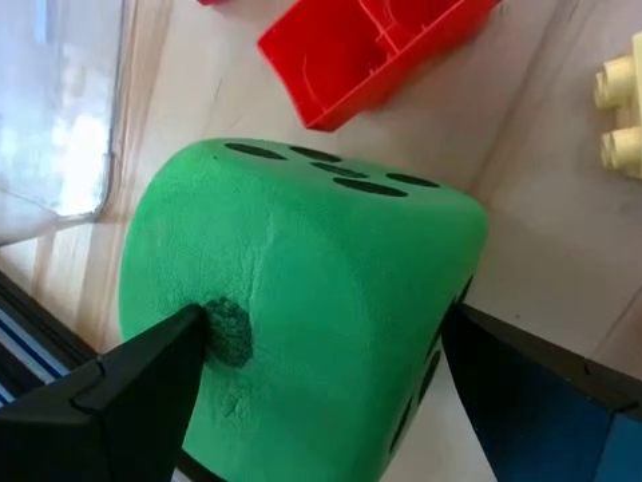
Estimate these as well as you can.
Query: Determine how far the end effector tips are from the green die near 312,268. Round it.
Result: 3 centimetres, roughly.
